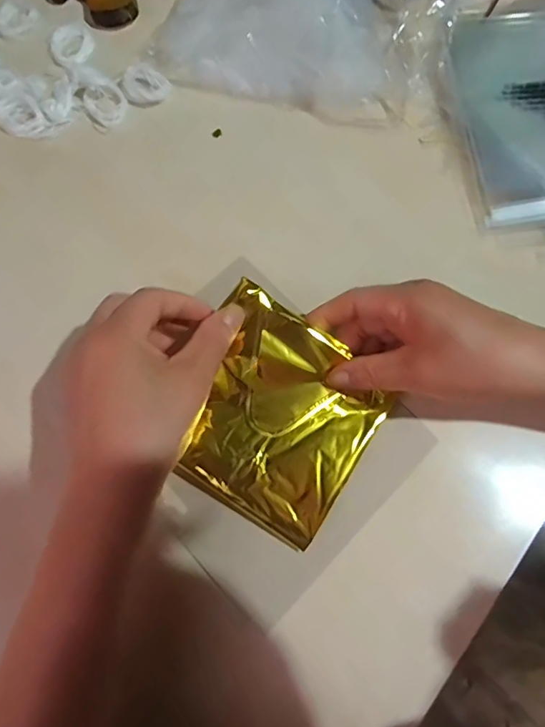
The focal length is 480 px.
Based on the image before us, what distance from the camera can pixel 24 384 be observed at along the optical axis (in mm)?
329

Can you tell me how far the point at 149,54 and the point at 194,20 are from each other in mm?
51

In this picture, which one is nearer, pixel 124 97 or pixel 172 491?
pixel 172 491

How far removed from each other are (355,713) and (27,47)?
559mm

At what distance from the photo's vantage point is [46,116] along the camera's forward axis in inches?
15.21

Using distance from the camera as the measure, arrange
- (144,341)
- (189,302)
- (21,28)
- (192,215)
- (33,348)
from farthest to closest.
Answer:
(21,28) > (192,215) > (33,348) > (189,302) > (144,341)

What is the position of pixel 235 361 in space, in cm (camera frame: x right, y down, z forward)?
(-2.3, -0.1, 30.2)

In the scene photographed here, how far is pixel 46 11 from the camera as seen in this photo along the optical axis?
425mm

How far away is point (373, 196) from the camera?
14.82 inches

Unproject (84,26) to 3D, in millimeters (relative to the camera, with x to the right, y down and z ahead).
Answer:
(-169, -303, 416)

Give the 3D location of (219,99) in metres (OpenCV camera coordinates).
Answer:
(-0.045, -0.226, 0.401)

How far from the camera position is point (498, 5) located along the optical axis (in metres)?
0.452

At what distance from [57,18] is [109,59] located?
0.078 meters

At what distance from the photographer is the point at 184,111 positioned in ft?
1.303

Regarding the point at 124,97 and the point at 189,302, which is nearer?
the point at 189,302

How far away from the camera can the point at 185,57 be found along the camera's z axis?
40.8 centimetres

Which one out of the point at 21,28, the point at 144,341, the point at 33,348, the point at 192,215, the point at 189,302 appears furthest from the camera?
the point at 21,28

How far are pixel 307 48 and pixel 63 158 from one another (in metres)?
0.222

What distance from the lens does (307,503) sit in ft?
0.982

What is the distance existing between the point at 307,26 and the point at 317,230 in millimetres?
177

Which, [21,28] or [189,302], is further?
[21,28]

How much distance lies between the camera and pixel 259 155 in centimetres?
38.5

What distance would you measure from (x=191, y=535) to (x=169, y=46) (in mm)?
402
